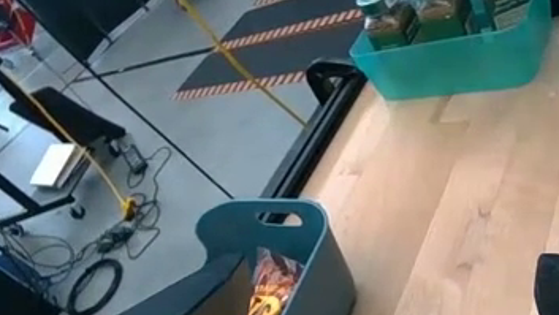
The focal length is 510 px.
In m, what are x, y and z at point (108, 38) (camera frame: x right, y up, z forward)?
(-1.779, 1.245, 5.784)

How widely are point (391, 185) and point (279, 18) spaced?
3.353 meters

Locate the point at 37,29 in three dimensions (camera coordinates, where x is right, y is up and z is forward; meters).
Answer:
(-2.441, 1.296, 5.663)

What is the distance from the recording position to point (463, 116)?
479 millimetres

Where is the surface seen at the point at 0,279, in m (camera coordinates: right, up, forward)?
(-1.134, -0.505, 2.219)

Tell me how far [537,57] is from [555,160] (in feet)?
0.425

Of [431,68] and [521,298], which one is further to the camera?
[431,68]

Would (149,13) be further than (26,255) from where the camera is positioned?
Yes

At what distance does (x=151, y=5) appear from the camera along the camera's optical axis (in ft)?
20.116

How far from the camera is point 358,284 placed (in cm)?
40.0

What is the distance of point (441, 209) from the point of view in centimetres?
40.9

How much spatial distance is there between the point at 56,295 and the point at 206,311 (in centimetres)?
268.7

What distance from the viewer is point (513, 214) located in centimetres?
36.6

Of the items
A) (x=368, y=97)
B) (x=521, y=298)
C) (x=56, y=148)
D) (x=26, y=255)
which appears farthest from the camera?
(x=56, y=148)

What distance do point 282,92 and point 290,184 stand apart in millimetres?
2308

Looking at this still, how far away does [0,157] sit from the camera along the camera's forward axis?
12.427ft

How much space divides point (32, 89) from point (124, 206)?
0.976m

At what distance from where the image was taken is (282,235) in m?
0.420

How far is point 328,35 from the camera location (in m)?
3.028

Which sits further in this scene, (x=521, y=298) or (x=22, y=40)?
(x=22, y=40)

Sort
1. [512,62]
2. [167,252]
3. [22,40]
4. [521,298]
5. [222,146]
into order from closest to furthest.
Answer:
[521,298]
[512,62]
[167,252]
[222,146]
[22,40]

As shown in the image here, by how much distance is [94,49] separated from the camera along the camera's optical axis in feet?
18.586

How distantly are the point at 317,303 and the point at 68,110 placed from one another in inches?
120.65
